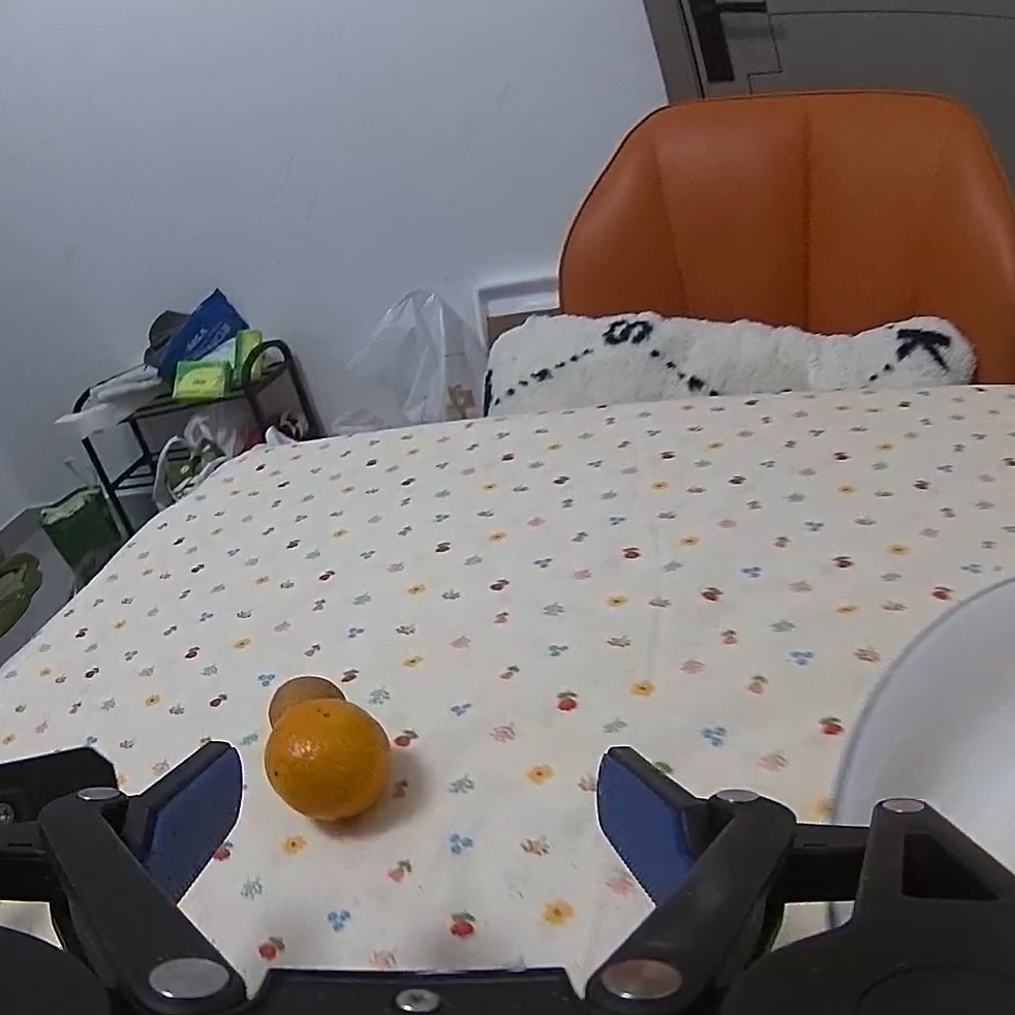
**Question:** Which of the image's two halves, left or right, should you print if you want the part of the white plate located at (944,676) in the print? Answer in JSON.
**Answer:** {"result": "right"}

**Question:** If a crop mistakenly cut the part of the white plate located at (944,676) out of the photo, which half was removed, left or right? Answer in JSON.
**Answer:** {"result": "right"}

